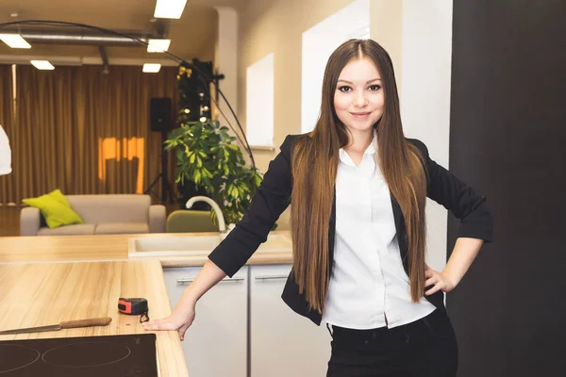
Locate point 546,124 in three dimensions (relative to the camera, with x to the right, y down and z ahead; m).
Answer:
(0.84, -0.20, 2.14)

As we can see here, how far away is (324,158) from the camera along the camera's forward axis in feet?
5.42

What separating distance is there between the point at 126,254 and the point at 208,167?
0.67m

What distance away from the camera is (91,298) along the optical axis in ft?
6.78

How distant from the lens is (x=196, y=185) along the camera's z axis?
3.54 meters

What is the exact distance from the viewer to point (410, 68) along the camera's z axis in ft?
9.00

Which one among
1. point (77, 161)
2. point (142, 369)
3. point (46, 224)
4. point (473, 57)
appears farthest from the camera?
point (77, 161)

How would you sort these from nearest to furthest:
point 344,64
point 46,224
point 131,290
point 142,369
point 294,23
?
point 142,369, point 344,64, point 131,290, point 294,23, point 46,224

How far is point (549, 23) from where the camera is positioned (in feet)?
6.94

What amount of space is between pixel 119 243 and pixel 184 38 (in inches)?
287

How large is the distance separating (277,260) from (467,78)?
45.2 inches

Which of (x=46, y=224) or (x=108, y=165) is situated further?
(x=108, y=165)

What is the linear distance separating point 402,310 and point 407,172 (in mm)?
341

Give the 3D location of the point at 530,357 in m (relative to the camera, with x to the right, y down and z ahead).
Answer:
(0.82, 0.56, 2.23)

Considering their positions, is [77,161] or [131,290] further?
[77,161]

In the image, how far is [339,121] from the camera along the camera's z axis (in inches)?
67.1

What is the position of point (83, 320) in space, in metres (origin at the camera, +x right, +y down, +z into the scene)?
(-0.50, 0.34, 1.70)

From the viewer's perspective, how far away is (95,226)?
7141 millimetres

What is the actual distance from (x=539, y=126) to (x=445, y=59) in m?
0.71

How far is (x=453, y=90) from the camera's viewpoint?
110 inches

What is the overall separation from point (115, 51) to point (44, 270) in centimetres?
1013

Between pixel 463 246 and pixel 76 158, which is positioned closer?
pixel 463 246

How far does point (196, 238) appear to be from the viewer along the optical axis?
370 centimetres
